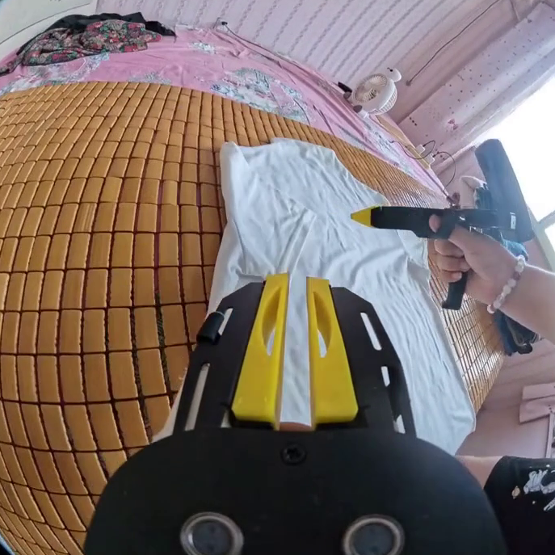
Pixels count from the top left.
Please identify which of the spot at 389,301 and the spot at 288,84 is nearest the camera.
Options: the spot at 389,301 | the spot at 288,84
the spot at 389,301
From the camera, how far is the spot at 310,229?
Options: 39 cm | 77 cm | 155 cm
39 cm
Would the spot at 157,372 be more than 8 cm from the camera in this shot?
Options: Yes | No
Yes
